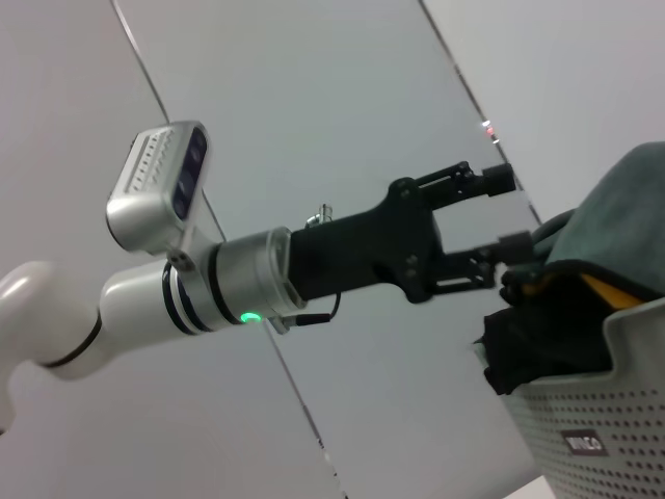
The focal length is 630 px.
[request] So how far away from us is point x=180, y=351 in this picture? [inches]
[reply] 30.1 inches from the camera.
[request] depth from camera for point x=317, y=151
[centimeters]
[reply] Its depth is about 84.5 centimeters.
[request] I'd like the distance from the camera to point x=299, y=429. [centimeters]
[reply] 78.2 centimeters.
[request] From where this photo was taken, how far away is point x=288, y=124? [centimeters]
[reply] Looks like 84.3 centimeters.
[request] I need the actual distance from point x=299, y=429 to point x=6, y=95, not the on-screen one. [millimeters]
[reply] Somewhere around 541 millimeters.
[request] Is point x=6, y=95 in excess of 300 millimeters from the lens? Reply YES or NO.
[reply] YES
